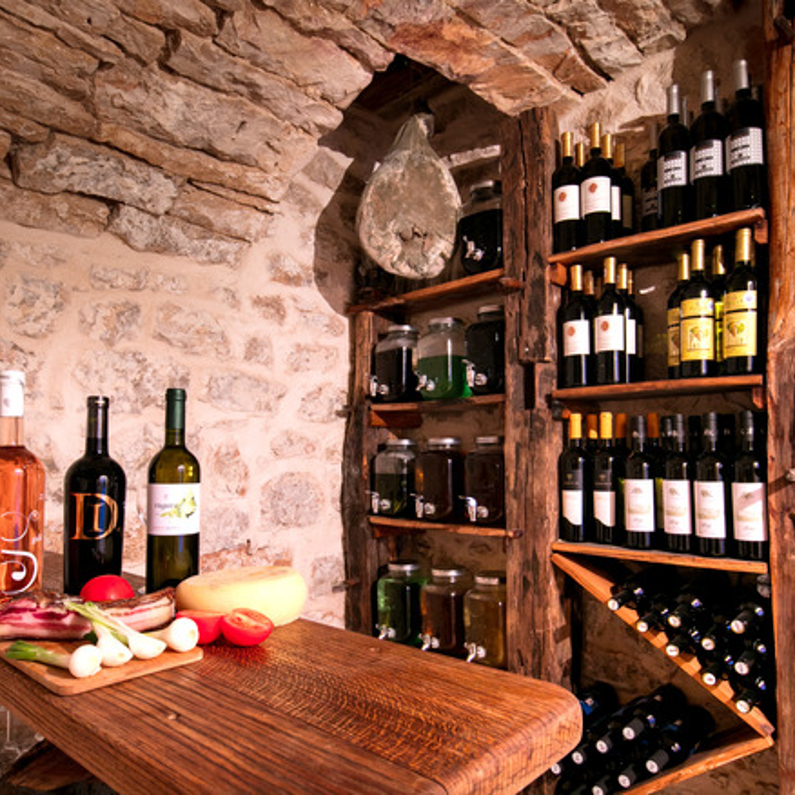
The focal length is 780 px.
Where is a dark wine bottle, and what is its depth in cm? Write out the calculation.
Position in the image: (173, 503)
Edge pixels: (169, 585), (176, 389)
Apparent size = √((176 - 169)² + (585 - 389)²) = 196 px
Real size ≈ 29.1 cm
Depth = focal length · real size / apparent size = 780 · 29.1 / 196 = 115.8 cm
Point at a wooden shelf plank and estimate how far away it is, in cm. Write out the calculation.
Position in the image: (657, 639)
Edge pixels: (554, 552), (770, 736)
Apparent size = √((770 - 554)² + (736 - 552)²) = 284 px
Real size ≈ 67.8 cm
Depth = focal length · real size / apparent size = 780 · 67.8 / 284 = 186.2 cm
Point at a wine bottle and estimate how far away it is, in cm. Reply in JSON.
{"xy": [9, 505], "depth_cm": 102.9}
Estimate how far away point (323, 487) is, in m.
2.401
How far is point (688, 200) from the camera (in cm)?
182.3
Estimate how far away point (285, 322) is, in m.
2.315
